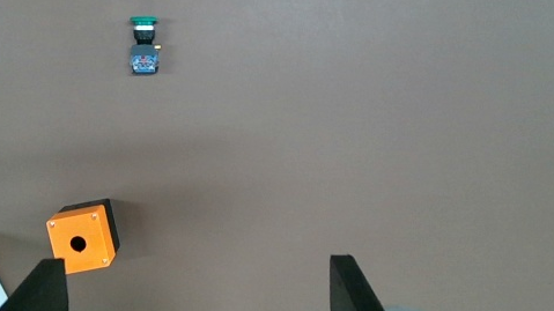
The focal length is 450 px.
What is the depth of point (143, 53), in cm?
61.9
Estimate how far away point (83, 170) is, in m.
0.66
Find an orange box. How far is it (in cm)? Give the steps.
Location: (82, 232)
Opposite edges: (51, 244), (116, 230)
Size in the image = √((116 - 51)² + (244 - 230)²) = 66 px
Actual size ≈ 8.7 cm
Distance from the camera = focal length × actual size / size in the image = 450 × 8.7 / 66 = 59.3 cm
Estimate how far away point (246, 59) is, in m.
0.64
